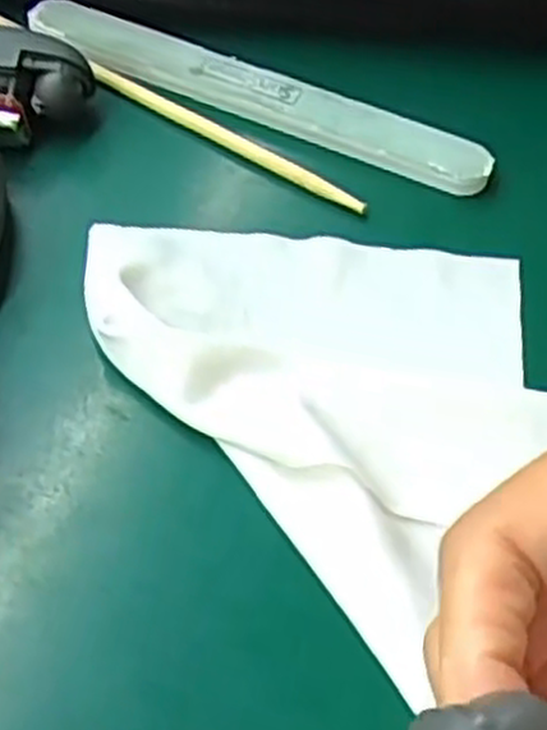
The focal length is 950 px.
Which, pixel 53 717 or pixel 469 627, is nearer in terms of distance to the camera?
pixel 469 627

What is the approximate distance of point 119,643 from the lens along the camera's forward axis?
22.3 cm

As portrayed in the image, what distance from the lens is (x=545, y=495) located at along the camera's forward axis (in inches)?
6.39

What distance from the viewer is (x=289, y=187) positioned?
0.315m

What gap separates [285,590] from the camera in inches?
9.04

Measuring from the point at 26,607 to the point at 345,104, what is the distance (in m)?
0.196

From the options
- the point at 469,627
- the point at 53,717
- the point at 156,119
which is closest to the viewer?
the point at 469,627

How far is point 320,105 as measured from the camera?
0.326m

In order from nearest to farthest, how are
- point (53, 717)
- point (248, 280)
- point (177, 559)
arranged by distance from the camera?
point (53, 717) < point (177, 559) < point (248, 280)

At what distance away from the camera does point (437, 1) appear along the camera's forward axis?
0.341 metres

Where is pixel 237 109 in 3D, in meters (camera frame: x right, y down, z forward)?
(-0.013, -0.088, 0.332)

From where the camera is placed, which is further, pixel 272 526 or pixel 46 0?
pixel 46 0

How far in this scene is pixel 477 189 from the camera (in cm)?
31.3

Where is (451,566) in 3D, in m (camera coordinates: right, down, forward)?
(0.030, 0.034, 0.159)

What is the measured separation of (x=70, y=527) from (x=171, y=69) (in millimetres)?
174

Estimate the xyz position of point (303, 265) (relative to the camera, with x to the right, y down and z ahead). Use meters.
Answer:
(0.009, -0.031, 0.293)

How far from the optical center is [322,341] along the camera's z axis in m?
0.277

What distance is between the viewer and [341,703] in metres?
0.215

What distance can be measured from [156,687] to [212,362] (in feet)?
0.284

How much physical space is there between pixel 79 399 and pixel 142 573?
55 millimetres

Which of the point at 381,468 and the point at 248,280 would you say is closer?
the point at 381,468

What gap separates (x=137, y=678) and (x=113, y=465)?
57 millimetres

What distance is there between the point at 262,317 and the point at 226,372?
1.06 inches
